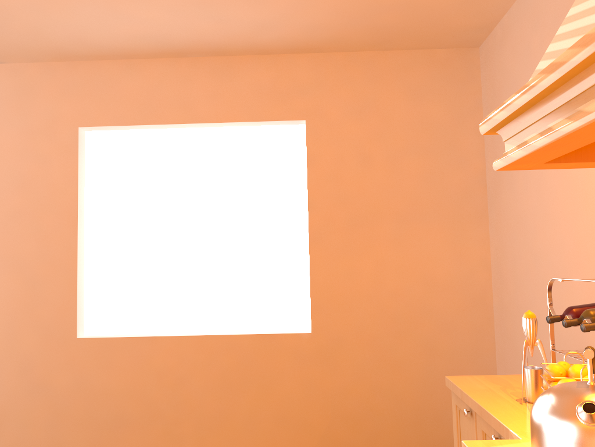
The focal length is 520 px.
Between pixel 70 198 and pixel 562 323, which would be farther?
pixel 70 198

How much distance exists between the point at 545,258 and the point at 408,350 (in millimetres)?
1079

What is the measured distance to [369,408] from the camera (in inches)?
125

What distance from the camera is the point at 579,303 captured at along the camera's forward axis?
7.19 ft

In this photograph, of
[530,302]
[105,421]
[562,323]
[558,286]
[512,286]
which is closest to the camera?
[562,323]

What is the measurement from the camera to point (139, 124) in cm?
336

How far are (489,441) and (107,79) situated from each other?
3.10 metres

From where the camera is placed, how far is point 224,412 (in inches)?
126

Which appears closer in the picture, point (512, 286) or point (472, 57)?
point (512, 286)

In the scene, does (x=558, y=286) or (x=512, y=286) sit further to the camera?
(x=512, y=286)

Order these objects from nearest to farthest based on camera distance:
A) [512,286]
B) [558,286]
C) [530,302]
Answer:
1. [558,286]
2. [530,302]
3. [512,286]

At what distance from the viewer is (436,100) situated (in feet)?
10.9

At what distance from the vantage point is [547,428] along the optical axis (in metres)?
1.02

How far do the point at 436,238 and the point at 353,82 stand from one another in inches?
44.7

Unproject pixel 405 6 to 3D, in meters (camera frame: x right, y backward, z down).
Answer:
(0.58, -2.79, -1.17)

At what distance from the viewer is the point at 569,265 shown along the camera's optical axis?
7.43 ft

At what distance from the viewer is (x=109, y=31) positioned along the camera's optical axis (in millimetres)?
2992

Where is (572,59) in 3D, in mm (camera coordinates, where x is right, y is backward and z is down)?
(448, -840, -268)

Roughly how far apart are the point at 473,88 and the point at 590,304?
190 cm

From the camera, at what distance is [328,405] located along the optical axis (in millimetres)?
3194

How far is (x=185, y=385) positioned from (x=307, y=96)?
199cm

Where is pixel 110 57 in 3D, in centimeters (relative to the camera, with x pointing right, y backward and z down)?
(-122, -336, -108)

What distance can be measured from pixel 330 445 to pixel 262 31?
2534 mm
